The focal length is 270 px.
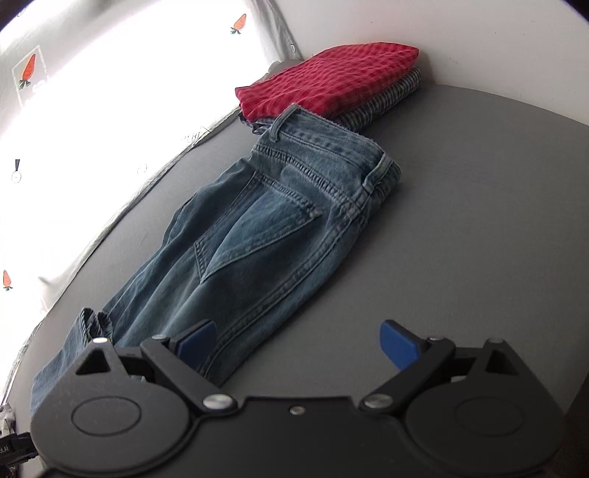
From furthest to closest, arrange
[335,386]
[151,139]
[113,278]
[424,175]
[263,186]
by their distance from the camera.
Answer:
[151,139] → [113,278] → [263,186] → [424,175] → [335,386]

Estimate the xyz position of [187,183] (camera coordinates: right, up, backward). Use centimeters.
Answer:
(-22.2, 14.0, -49.0)

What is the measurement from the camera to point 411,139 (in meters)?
0.32

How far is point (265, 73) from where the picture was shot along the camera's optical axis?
600 millimetres

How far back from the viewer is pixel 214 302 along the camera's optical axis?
0.714 ft

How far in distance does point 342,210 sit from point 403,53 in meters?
0.32

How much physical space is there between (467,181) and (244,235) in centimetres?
23.5

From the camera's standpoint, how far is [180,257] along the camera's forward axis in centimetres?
30.3

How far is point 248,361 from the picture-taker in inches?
8.70

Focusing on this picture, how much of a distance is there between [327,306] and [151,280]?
0.726 feet

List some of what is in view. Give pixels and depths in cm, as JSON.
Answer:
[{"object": "red checked cloth", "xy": [328, 81], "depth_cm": 30.6}]

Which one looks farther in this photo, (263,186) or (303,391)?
(263,186)

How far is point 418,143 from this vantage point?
30.4cm

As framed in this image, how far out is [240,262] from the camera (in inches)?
8.66

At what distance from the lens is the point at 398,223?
24.9cm

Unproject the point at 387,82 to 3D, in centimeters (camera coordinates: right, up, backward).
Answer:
(12.2, 24.3, -31.5)

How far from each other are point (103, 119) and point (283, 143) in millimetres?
429

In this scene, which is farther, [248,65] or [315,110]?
[248,65]
